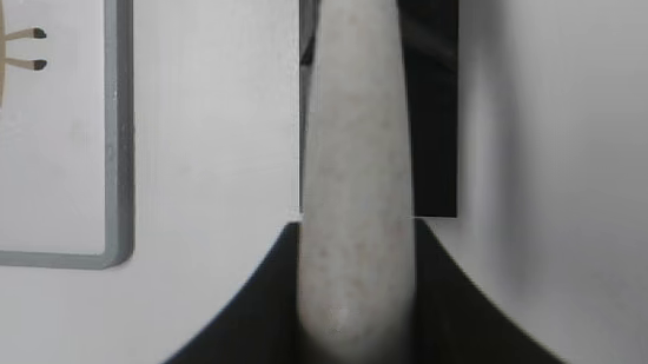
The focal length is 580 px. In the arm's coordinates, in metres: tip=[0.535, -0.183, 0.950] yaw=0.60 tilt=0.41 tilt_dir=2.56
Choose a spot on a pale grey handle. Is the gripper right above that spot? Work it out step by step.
Pale grey handle: pixel (351, 139)
Where the gripper would land: (357, 268)
Offset right in the image ≈ 0.003 m
Offset up in the image ≈ 0.028 m
Image right, in the arm's axes = (cos(yaw), sin(yaw)) = (cos(0.60), sin(0.60)) = (0.825, 0.565)
Image up, in the arm's axes = (-sin(yaw), cos(yaw)) = (-0.565, 0.825)
Move = offset right × image right + offset up × image up = 0.003 × (0.825, 0.565) + 0.028 × (-0.565, 0.825) = (-0.013, 0.025) m
Goal = tip + move = (0.535, -0.183) + (-0.013, 0.025) = (0.522, -0.158) m
Length of the move = √((-0.013)² + 0.025²) = 0.028 m
Lined up (within 0.02 m)? 0.028 ≥ 0.02, so no
